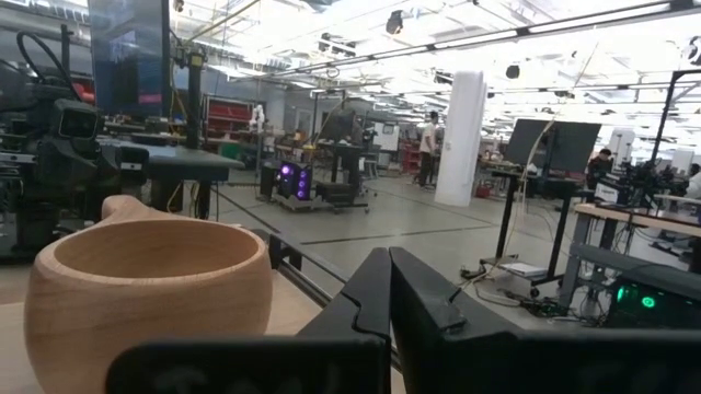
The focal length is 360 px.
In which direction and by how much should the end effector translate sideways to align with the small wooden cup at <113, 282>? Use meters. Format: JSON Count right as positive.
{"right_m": -0.089}
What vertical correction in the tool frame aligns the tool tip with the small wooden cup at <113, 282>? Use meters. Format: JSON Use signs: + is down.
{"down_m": 0.011}
